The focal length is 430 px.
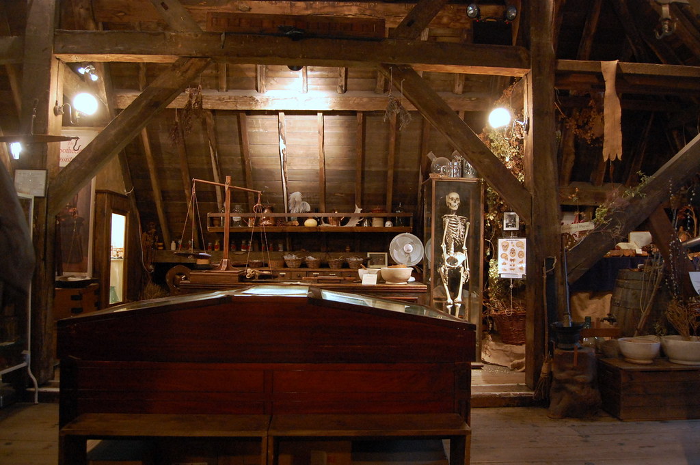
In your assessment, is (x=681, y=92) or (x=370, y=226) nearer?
(x=681, y=92)

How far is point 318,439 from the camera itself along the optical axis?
223cm

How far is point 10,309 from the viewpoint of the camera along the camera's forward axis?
396 cm

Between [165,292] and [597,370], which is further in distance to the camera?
[165,292]

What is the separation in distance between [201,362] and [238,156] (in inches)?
203

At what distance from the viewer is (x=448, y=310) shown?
5488 mm

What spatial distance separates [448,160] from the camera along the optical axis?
21.3ft

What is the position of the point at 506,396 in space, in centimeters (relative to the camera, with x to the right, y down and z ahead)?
(152, 158, 413)

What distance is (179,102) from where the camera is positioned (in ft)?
20.7

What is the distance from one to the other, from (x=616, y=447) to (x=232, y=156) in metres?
6.11

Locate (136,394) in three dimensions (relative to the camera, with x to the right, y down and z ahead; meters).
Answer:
(-1.11, 0.85, 2.23)

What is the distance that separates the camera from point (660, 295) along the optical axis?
451cm

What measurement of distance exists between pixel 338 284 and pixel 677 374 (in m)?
3.32

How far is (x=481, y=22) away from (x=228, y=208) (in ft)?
14.7

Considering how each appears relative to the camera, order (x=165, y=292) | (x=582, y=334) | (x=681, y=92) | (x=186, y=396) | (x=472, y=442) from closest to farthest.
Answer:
(x=186, y=396) → (x=472, y=442) → (x=582, y=334) → (x=681, y=92) → (x=165, y=292)

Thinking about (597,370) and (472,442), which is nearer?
(472,442)

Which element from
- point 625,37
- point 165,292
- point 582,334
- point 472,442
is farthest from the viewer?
point 165,292

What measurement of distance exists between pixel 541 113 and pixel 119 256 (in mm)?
6860

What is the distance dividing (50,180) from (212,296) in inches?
122

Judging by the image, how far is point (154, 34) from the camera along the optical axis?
172 inches

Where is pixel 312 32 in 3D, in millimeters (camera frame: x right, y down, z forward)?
(-377, -2028, 4332)

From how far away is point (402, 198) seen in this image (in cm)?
732

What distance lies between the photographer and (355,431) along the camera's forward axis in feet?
6.85
